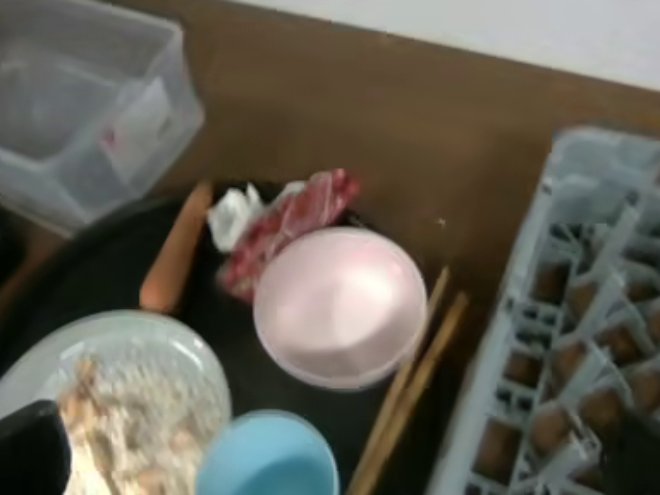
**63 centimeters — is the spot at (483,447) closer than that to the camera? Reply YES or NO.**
YES

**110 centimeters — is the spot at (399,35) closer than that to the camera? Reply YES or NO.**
YES

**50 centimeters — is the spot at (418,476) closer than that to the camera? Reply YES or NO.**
YES

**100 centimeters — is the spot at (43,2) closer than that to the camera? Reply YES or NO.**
YES

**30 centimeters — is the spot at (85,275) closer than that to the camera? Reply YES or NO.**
NO

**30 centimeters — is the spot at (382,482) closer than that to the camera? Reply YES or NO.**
NO

